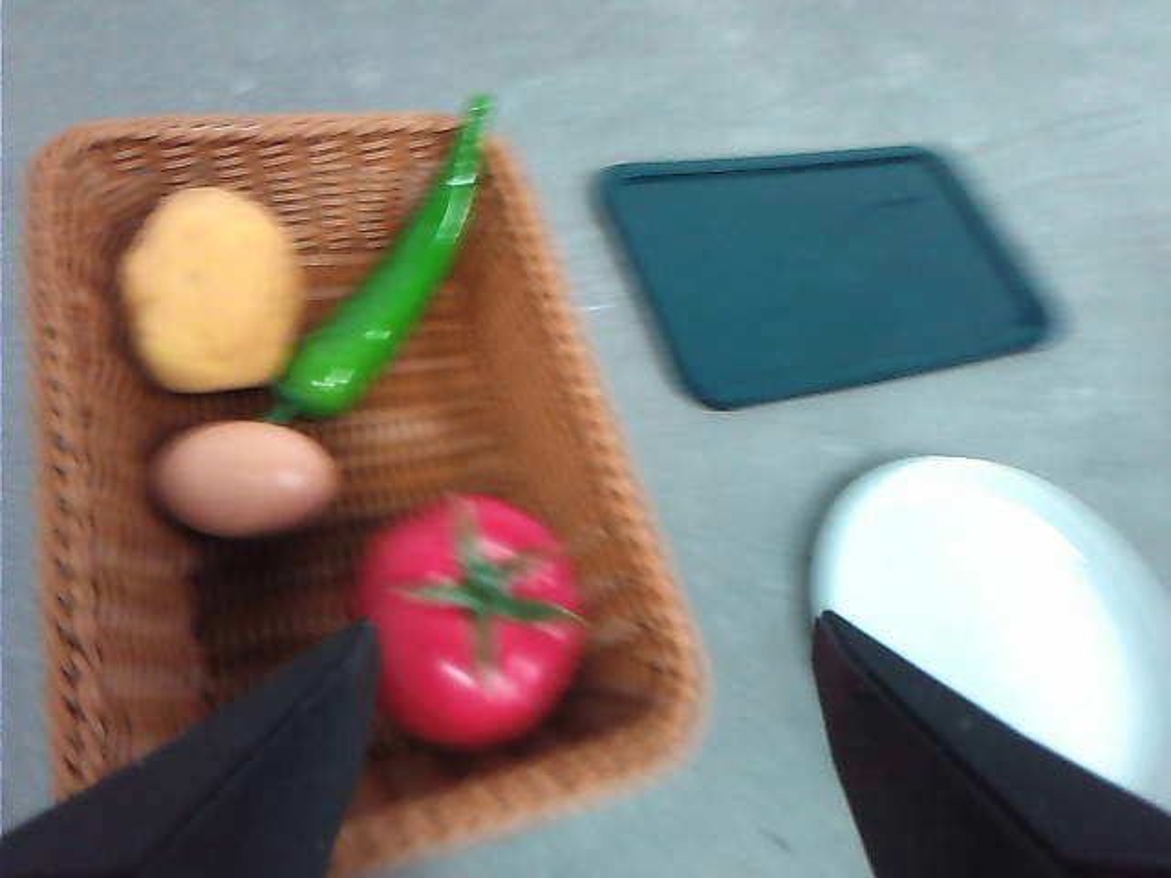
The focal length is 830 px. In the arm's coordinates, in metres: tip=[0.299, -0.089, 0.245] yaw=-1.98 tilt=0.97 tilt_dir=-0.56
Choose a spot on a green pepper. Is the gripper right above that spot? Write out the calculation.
Green pepper: at (348, 352)
Spot straight below the gripper: (494, 825)
Error right in the image ≈ -0.072 m
Error up in the image ≈ 0.176 m
Image right, in the arm's axes = (cos(yaw), sin(yaw)) = (cos(-1.98), sin(-1.98)) = (-0.398, -0.917)
Image up, in the arm's axes = (-sin(yaw), cos(yaw)) = (0.917, -0.398)
Move = error right · image right + error up · image up = -0.072 · (-0.398, -0.917) + 0.176 · (0.917, -0.398) = (0.190, -0.004) m
Target = tip + move = (0.299, -0.089) + (0.190, -0.004) = (0.489, -0.093) m
Distance to move = √(0.190² + (-0.004)²) = 0.190 m
Lined up (within 0.02 m)? 0.190 ≥ 0.02, so no
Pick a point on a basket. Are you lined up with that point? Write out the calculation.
Basket: at (169, 621)
Spot straight below the gripper: (494, 825)
Error right in the image ≈ -0.116 m
Error up in the image ≈ 0.067 m
Image right, in the arm's axes = (cos(yaw), sin(yaw)) = (cos(-1.98), sin(-1.98)) = (-0.398, -0.917)
Image up, in the arm's axes = (-sin(yaw), cos(yaw)) = (0.917, -0.398)
Move = error right · image right + error up · image up = -0.116 · (-0.398, -0.917) + 0.067 · (0.917, -0.398) = (0.108, 0.080) m
Target = tip + move = (0.299, -0.089) + (0.108, 0.080) = (0.407, -0.009) m
Distance to move = √(0.108² + 0.080²) = 0.134 m
Lined up (within 0.02 m)? 0.134 ≥ 0.02, so no
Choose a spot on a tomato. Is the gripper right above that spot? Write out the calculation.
Tomato: at (465, 586)
Spot straight below the gripper: (494, 825)
Error right in the image ≈ -0.016 m
Error up in the image ≈ 0.067 m
Image right, in the arm's axes = (cos(yaw), sin(yaw)) = (cos(-1.98), sin(-1.98)) = (-0.398, -0.917)
Image up, in the arm's axes = (-sin(yaw), cos(yaw)) = (0.917, -0.398)
Move = error right · image right + error up · image up = -0.016 · (-0.398, -0.917) + 0.067 · (0.917, -0.398) = (0.068, -0.012) m
Target = tip + move = (0.299, -0.089) + (0.068, -0.012) = (0.367, -0.101) m
Distance to move = √(0.068² + (-0.012)²) = 0.069 m
Lined up (within 0.02 m)? 0.069 ≥ 0.02, so no
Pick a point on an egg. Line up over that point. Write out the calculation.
Egg: at (229, 476)
Spot straight below the gripper: (494, 825)
Error right in the image ≈ -0.102 m
Error up in the image ≈ 0.112 m
Image right, in the arm's axes = (cos(yaw), sin(yaw)) = (cos(-1.98), sin(-1.98)) = (-0.398, -0.917)
Image up, in the arm's axes = (-sin(yaw), cos(yaw)) = (0.917, -0.398)
Move = error right · image right + error up · image up = -0.102 · (-0.398, -0.917) + 0.112 · (0.917, -0.398) = (0.143, 0.049) m
Target = tip + move = (0.299, -0.089) + (0.143, 0.049) = (0.442, -0.040) m
Distance to move = √(0.143² + 0.049²) = 0.151 m
Already lined up (within 0.02 m)? 0.151 ≥ 0.02, so no
